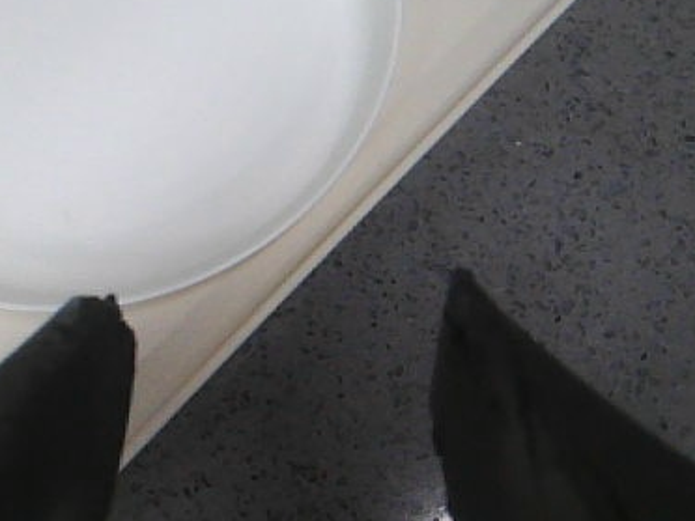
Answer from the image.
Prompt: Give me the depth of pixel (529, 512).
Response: 3.8 in.

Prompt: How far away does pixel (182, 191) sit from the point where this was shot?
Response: 10.1 in.

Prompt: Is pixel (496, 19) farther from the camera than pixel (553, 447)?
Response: Yes.

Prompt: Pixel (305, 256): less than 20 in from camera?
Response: Yes.

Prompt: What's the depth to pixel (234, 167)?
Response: 10.2 in.

